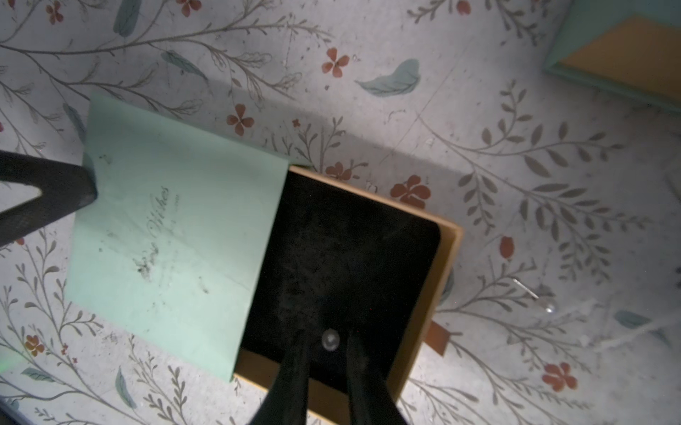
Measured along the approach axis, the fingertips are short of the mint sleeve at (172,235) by two centimetres.
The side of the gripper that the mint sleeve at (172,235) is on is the left.
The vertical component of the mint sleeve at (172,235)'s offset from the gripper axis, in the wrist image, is three centimetres up.
